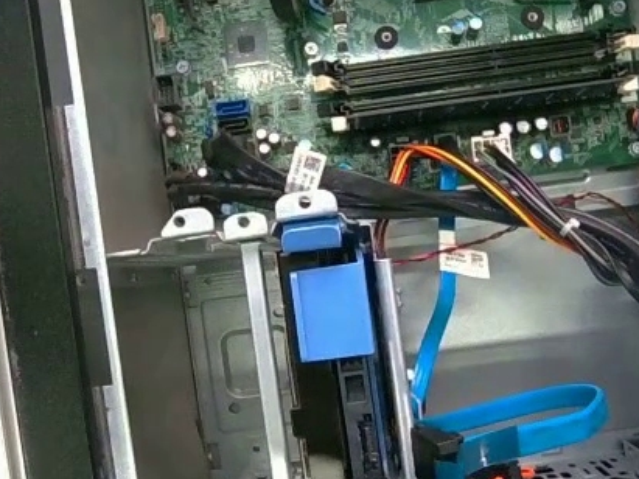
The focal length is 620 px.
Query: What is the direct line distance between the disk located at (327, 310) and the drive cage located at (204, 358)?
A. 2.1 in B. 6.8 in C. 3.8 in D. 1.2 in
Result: B
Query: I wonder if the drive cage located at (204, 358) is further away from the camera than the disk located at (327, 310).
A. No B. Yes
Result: B
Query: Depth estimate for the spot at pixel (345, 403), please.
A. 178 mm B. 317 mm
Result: A
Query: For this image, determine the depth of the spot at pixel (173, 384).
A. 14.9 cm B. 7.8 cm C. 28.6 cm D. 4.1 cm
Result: C
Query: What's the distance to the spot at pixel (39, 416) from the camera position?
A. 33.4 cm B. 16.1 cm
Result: B
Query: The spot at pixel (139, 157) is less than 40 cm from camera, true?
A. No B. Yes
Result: B
